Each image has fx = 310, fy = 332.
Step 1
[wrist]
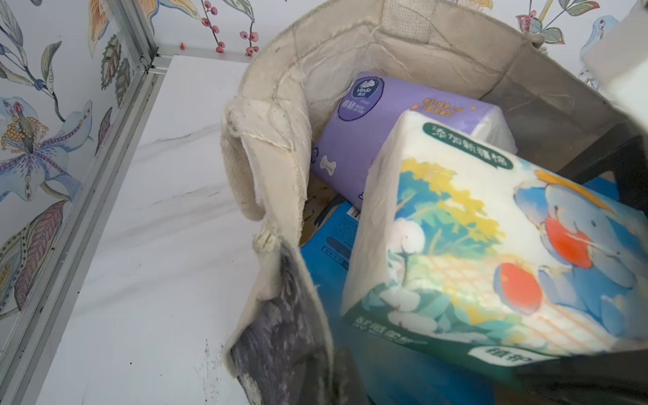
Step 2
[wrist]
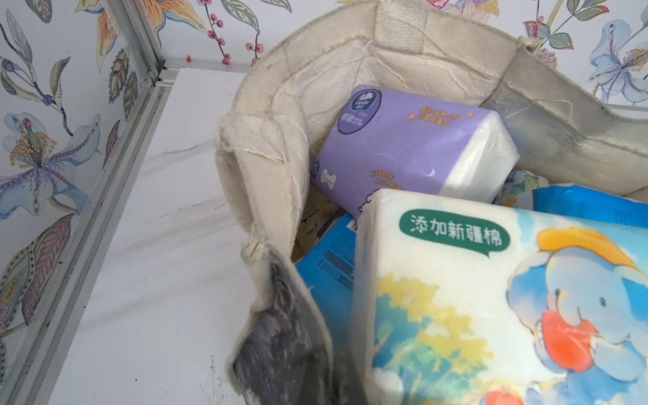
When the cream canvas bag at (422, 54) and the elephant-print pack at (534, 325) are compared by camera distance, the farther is the cream canvas bag.
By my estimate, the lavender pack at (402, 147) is 182 millimetres from the camera.
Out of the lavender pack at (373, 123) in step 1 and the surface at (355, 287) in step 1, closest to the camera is the surface at (355, 287) in step 1.
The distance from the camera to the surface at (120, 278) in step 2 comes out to 389 millimetres.
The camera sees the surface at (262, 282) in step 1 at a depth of 117 millimetres.
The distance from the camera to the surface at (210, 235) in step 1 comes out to 416 millimetres.
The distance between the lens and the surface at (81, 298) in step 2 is 382 millimetres.
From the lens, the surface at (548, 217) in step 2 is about 129 millimetres away.
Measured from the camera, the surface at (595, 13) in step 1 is 520 millimetres away.
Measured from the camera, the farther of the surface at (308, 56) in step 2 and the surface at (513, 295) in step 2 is the surface at (308, 56) in step 2.
